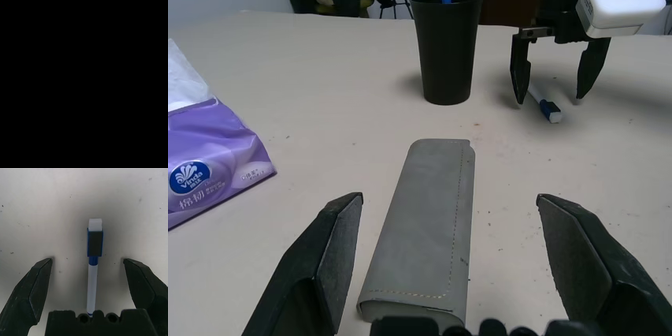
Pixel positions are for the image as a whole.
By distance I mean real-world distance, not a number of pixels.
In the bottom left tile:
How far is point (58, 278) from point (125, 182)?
0.107 meters

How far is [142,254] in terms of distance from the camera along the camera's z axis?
136 mm

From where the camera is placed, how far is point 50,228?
4.67 inches

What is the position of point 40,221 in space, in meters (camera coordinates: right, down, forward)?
(-0.037, -0.026, 0.115)

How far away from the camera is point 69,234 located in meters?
0.123

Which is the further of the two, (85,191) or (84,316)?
(85,191)

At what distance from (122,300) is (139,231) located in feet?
0.277

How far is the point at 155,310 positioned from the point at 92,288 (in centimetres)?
7.3

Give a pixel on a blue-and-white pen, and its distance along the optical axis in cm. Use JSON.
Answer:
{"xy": [93, 269], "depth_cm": 13.6}

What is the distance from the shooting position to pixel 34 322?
0.271 feet

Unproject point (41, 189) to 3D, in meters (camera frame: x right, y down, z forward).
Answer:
(-0.033, -0.048, 0.104)

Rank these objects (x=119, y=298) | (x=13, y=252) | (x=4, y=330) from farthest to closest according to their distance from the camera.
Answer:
1. (x=119, y=298)
2. (x=13, y=252)
3. (x=4, y=330)

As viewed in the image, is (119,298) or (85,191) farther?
(119,298)

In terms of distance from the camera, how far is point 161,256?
138 millimetres

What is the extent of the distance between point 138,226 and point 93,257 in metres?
0.047

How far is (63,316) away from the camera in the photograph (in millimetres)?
62

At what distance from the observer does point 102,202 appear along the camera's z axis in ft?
0.365

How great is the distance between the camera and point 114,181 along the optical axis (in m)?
0.105
